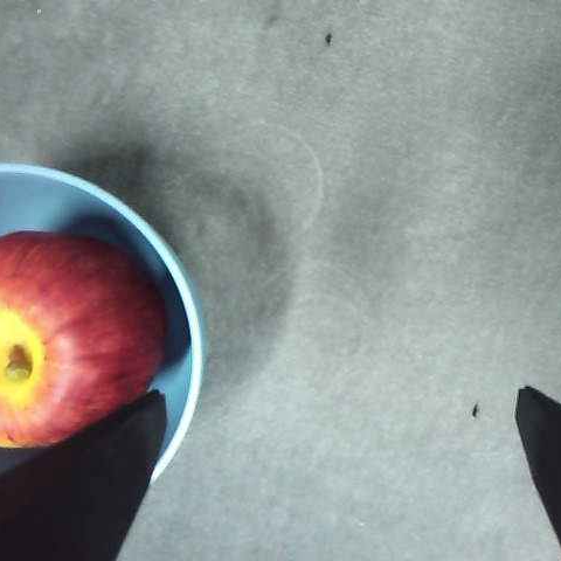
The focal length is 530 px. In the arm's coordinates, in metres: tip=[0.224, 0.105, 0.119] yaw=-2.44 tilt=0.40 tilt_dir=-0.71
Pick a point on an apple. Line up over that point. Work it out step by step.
Apple: at (64, 318)
Spot straight below the gripper: (358, 354)
Gap right in the image ≈ -0.084 m
Gap up in the image ≈ 0.017 m
Image right, in the arm's axes = (cos(yaw), sin(yaw)) = (cos(-2.44), sin(-2.44)) = (-0.764, -0.645)
Image up, in the arm's axes = (-sin(yaw), cos(yaw)) = (0.645, -0.764)
Move = gap right · image right + gap up · image up = -0.084 · (-0.764, -0.645) + 0.017 · (0.645, -0.764) = (0.075, 0.041) m
Target = tip + move = (0.224, 0.105) + (0.075, 0.041) = (0.299, 0.146) m
Distance to move = √(0.075² + 0.041²) = 0.085 m
Lined up before the move (within 0.02 m)? 0.085 ≥ 0.02, so no
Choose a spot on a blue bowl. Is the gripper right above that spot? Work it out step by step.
Blue bowl: at (4, 198)
Spot straight below the gripper: (358, 354)
Gap right in the image ≈ -0.121 m
Gap up in the image ≈ 0.057 m
Image right, in the arm's axes = (cos(yaw), sin(yaw)) = (cos(-2.44), sin(-2.44)) = (-0.764, -0.645)
Image up, in the arm's axes = (-sin(yaw), cos(yaw)) = (0.645, -0.764)
Move = gap right · image right + gap up · image up = -0.121 · (-0.764, -0.645) + 0.057 · (0.645, -0.764) = (0.129, 0.034) m
Target = tip + move = (0.224, 0.105) + (0.129, 0.034) = (0.353, 0.139) m
Distance to move = √(0.129² + 0.034²) = 0.133 m
Lined up (within 0.02 m)? 0.133 ≥ 0.02, so no
